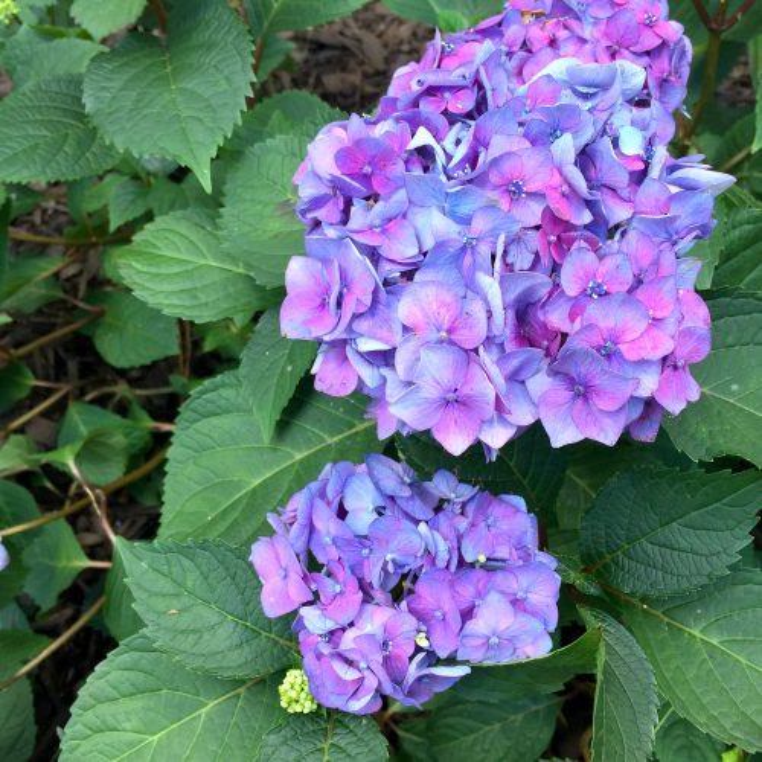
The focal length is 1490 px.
What distance separates the large green leaf located at <250, 459> from the camera? (in cm) Roughly is fine.
64cm
